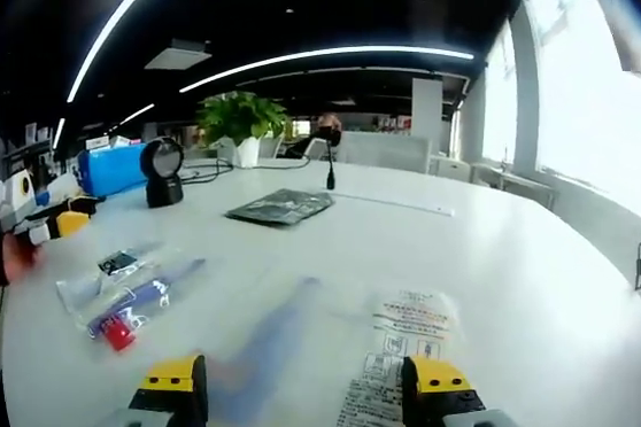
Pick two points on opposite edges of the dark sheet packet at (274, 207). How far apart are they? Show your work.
True size ≈ 14.8 cm
Edge pixels: (237, 207), (329, 207)
Size in the image = 329 - 237 = 92 px
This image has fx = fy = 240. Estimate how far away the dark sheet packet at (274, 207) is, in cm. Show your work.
Depth = focal length · true size / size in the image = 240 · 14.8 / 92 = 38.6 cm
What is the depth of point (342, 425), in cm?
8.9
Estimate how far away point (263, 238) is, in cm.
27.9
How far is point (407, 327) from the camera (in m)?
0.148
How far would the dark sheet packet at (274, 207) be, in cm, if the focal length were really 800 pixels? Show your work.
Depth = focal length · true size / size in the image = 800 · 14.8 / 92 = 128.7 cm
